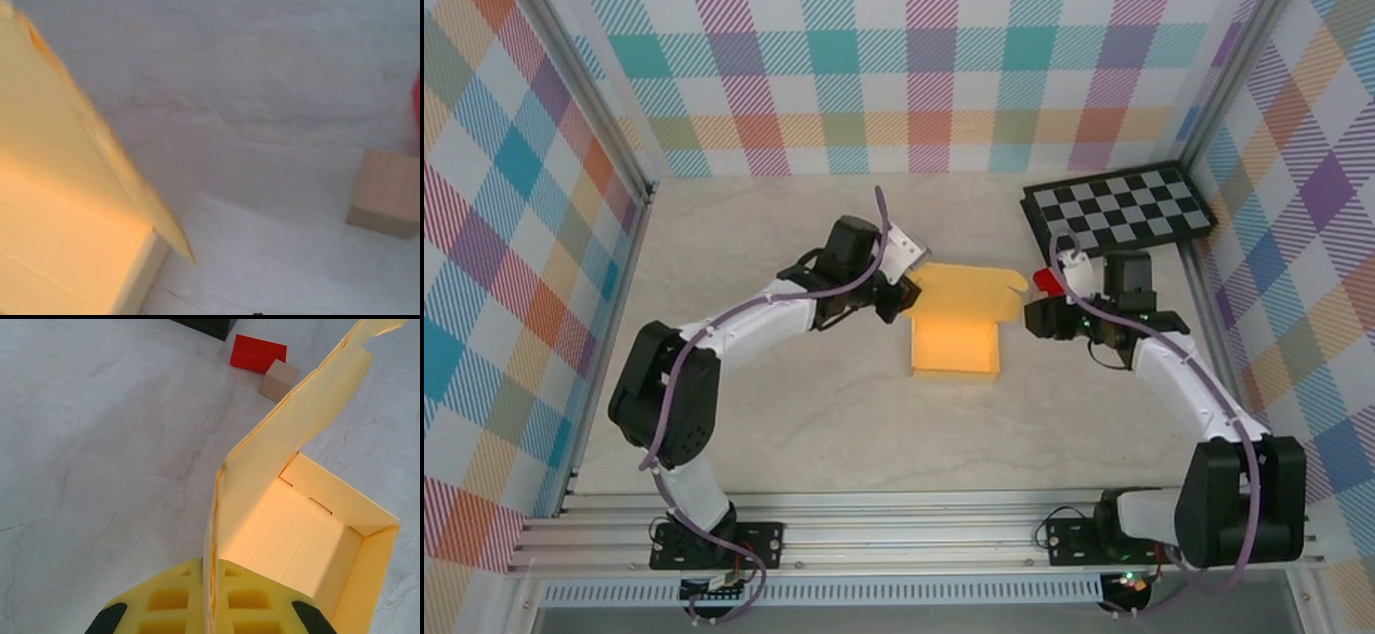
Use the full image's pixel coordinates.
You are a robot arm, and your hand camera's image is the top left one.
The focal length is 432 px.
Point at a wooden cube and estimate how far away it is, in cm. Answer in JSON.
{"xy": [394, 192], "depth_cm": 18.7}
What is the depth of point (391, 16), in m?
0.247
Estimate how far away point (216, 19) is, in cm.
28.5
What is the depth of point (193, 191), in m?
0.250
